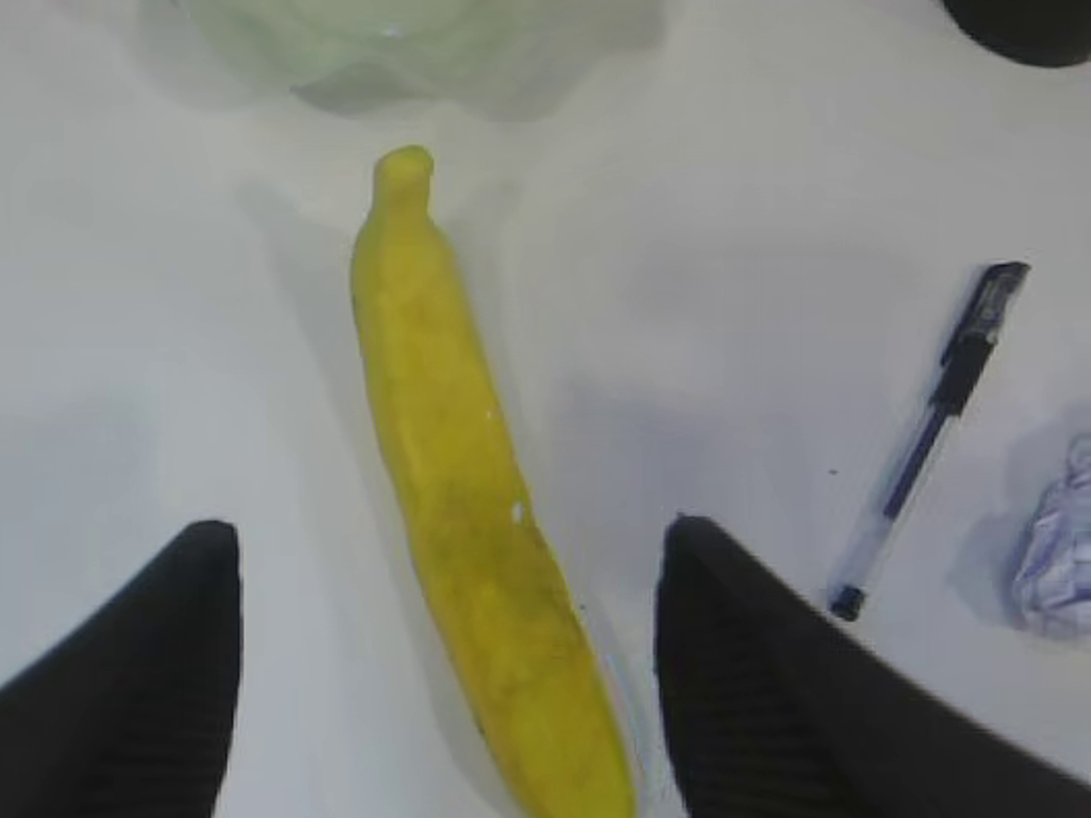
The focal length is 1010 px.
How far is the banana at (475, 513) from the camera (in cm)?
30.2
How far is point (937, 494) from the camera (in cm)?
34.7
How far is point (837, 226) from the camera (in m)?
0.384
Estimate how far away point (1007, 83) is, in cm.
41.6
